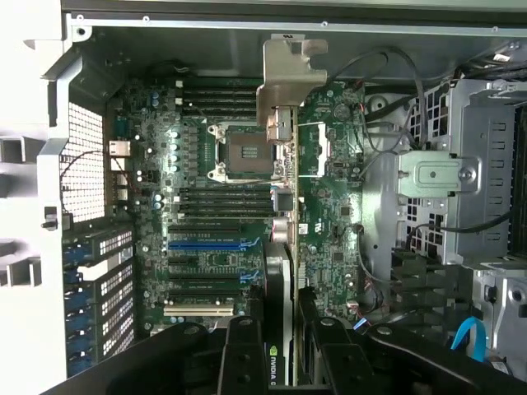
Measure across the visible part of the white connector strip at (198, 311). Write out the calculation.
Physical span ≈ 8.5 cm
Endpoints: (164, 311), (232, 311)
Apparent span = 232 - 164 = 68 px
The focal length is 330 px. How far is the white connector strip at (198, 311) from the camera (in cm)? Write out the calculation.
Distance = focal length × physical span / apparent span = 330 × 8.5 / 68 = 41.2 cm
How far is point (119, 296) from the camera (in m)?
0.359
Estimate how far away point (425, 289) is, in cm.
34.6
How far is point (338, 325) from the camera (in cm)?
10.8
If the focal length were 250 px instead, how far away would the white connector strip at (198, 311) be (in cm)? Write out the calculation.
Distance = focal length × physical span / apparent span = 250 × 8.5 / 68 = 31.2 cm
